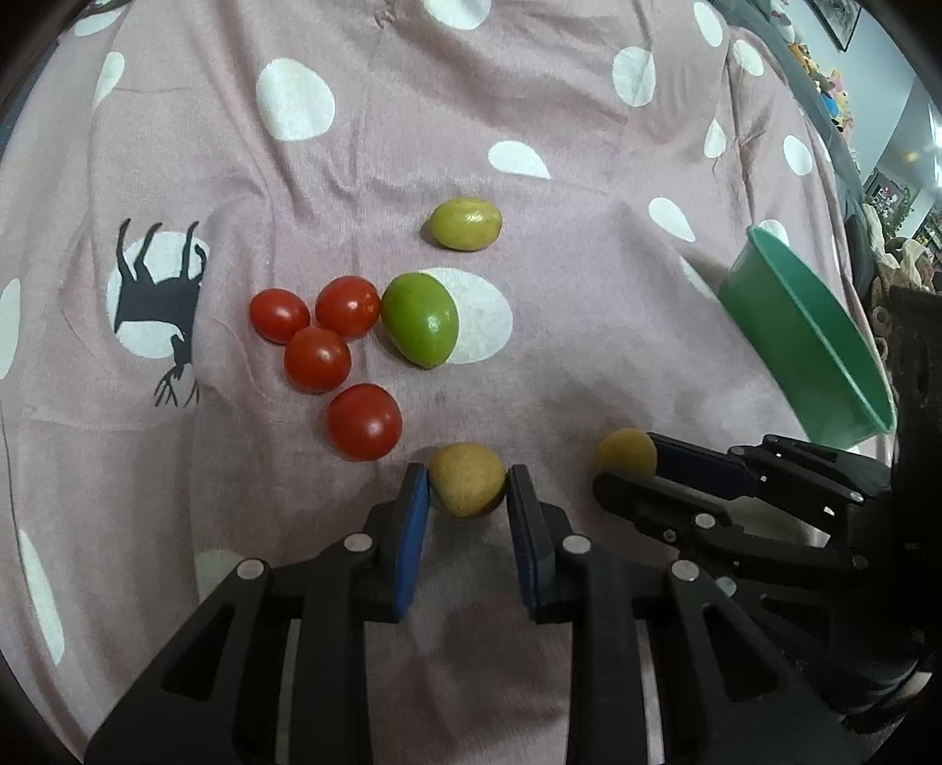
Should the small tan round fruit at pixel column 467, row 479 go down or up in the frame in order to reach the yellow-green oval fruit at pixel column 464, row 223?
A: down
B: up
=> B
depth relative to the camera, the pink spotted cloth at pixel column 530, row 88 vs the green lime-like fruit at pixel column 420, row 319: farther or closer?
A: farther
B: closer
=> A
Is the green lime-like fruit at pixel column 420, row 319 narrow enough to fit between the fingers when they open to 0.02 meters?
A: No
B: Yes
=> A
